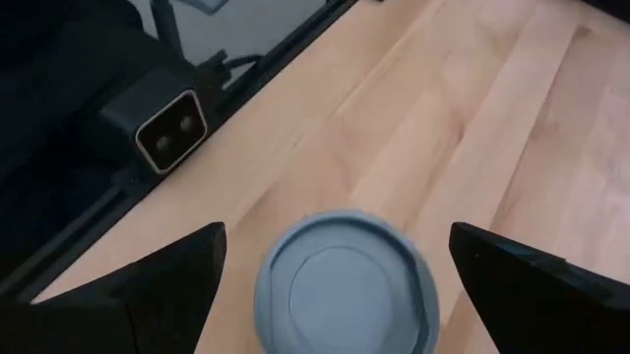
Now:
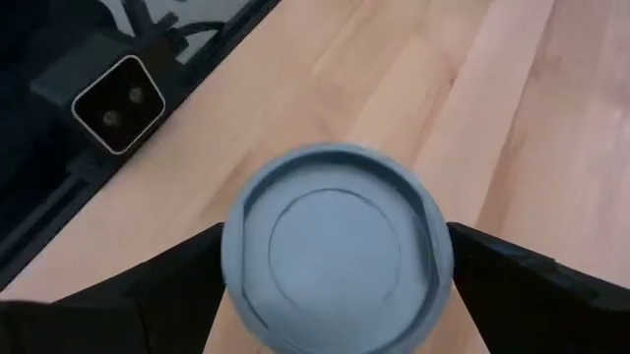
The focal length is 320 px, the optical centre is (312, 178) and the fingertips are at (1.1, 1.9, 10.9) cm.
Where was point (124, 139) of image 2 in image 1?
[168, 160]
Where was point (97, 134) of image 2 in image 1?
[150, 156]
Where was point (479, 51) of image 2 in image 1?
[487, 111]
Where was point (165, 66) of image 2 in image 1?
[211, 97]
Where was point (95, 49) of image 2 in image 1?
[160, 83]
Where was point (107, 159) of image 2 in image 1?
[149, 176]
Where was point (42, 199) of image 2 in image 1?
[87, 205]
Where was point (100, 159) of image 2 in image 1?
[143, 175]
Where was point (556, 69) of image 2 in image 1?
[554, 134]
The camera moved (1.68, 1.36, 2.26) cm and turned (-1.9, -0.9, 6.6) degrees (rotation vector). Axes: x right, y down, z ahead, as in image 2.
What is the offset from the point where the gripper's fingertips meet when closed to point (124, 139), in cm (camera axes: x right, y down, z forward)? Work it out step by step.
Match in image 1: (168, 160)
Lens distortion: small
Without the rotation = (168, 160) rotated by (1.9, 0.9, -6.6) degrees = (172, 166)
Disparity in x = 172 − 124 = 48 px
Pixels from centre = 172 − 312 = -140 px
Depth = (focal length × move right − pixels from centre × move ahead) / disparity = (320 × 1.68 − (-140) × 2.26) / 48 = (537.6 − (-316.4)) / 48 = 854 / 48 = 17.8 cm
Right of the camera = (x − centre x) × depth / focal length = (124 − 312) × 17.8 / 320 = -10.5 cm
Down from the camera = (y − centre y) × depth / focal length = (139 − 178) × 17.8 / 320 = -2.2 cm
From the fingertips = (right, down, depth) − fingertips = (-10.5, -2.2, 17.8) − (1.1, 1.9, 10.9) = (-11.6, -4.1, 6.9) cm
Would the fingertips close on that exact spot? no
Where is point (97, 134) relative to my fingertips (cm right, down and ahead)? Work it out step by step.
Match in image 1: (150, 156)
Lens distortion: small
Without the rotation = (150, 156) rotated by (1.9, 0.9, -6.6) degrees = (154, 164)
Disparity in x = 154 − 97 = 57 px
Pixels from centre = 154 − 312 = -158 px
Depth = (focal length × move right − pixels from centre × move ahead) / disparity = (320 × 1.68 − (-158) × 2.26) / 57 = (537.6 − (-357.08)) / 57 = 894.68 / 57 = 15.7 cm
Right of the camera = (x − centre x) × depth / focal length = (97 − 312) × 15.7 / 320 = -10.5 cm
Down from the camera = (y − centre y) × depth / focal length = (134 − 178) × 15.7 / 320 = -2.2 cm
From the fingertips = (right, down, depth) − fingertips = (-10.5, -2.2, 15.7) − (1.1, 1.9, 10.9) = (-11.6, -4.1, 4.8) cm
Would the fingertips close on that exact spot? no
